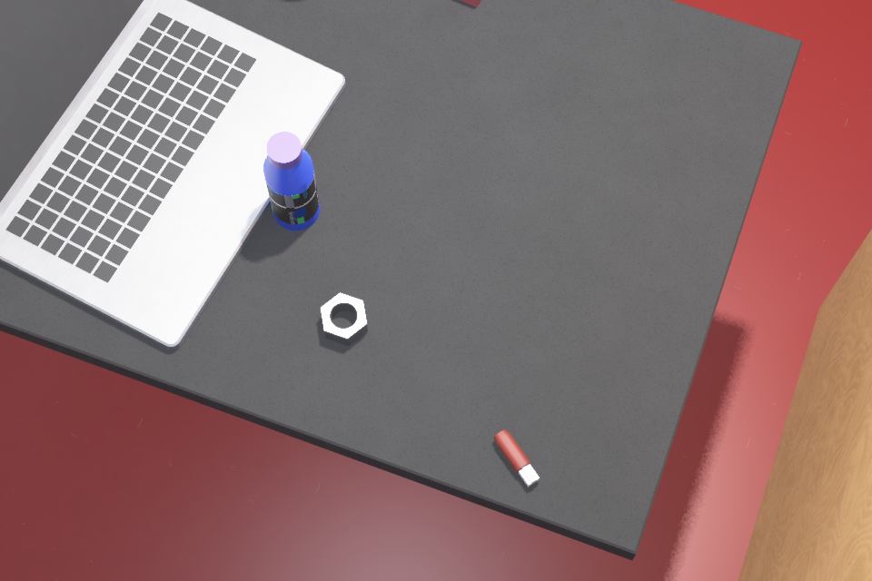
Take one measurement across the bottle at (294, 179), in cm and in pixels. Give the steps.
True size ~ 4.2 cm
Opposite edges: (267, 185), (314, 176)
Apparent size = sqrt((314 - 267)**2 + (185 - 176)**2) = 48 px
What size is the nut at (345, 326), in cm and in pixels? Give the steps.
True size ~ 4.8 cm
Opposite edges: (340, 293), (348, 345)
Apparent size = sqrt((348 - 340)**2 + (345 - 293)**2) = 53 px
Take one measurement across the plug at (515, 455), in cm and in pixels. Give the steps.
True size ~ 5.2 cm
Opposite edges: (499, 433), (534, 482)
Apparent size = sqrt((534 - 499)**2 + (482 - 433)**2) = 60 px
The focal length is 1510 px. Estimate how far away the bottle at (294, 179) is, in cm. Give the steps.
Distance = focal length * true size / apparent size = 1510 * 4.2 / 48 = 132.1 cm
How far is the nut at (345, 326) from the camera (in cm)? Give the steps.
Distance = focal length * true size / apparent size = 1510 * 4.8 / 53 = 136.8 cm
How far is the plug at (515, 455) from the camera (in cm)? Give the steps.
Distance = focal length * true size / apparent size = 1510 * 5.2 / 60 = 130.9 cm
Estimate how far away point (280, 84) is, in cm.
143.8
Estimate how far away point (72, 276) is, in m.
1.36
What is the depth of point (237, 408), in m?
1.33
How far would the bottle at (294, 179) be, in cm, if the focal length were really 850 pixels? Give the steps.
Distance = focal length * true size / apparent size = 850 * 4.2 / 48 = 74.4 cm
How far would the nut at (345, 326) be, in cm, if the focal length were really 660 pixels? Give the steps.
Distance = focal length * true size / apparent size = 660 * 4.8 / 53 = 59.8 cm
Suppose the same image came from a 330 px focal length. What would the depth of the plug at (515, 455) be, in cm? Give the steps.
Distance = focal length * true size / apparent size = 330 * 5.2 / 60 = 28.6 cm
